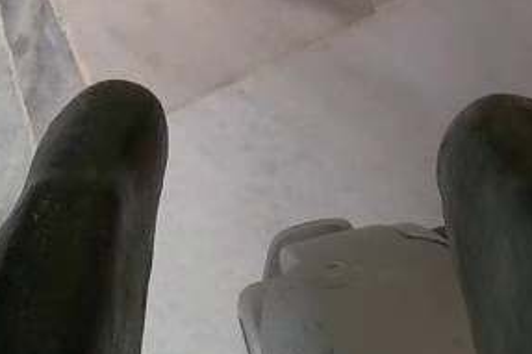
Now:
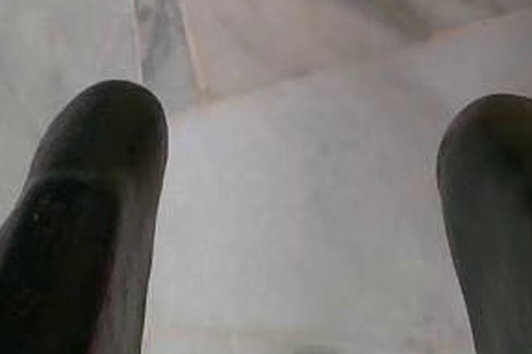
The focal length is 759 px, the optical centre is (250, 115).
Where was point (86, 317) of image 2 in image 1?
on the gripper
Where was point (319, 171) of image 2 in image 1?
[270, 196]
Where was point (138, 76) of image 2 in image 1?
[23, 121]
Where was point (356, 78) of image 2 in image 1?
[294, 76]
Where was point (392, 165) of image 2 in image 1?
[357, 172]
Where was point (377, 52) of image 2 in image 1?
[313, 41]
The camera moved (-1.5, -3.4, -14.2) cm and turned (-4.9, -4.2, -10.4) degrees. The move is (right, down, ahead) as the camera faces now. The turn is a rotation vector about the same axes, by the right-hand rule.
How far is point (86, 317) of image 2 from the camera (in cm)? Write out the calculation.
Same point in image 1: it moves with the camera, so can't triangulate
Estimated depth ≈ 6.1 cm
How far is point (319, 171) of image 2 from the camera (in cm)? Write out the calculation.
Same point in image 1: (270, 196)
Lens distortion: small
Without the rotation = (270, 196) rotated by (4.9, 4.2, 10.4) degrees = (316, 139)
Shift in y = 139 - 171 = -32 px
Pixels from centre = 139 - 115 = 24 px
Depth = (focal length · move down - pixels from centre · move ahead) / shift = (759 · (-3.4) - 24 · (-14.2)) / (-32) = (-2580.6 - (-340.8)) / (-32) = -2239.8 / (-32) = 70.0 cm
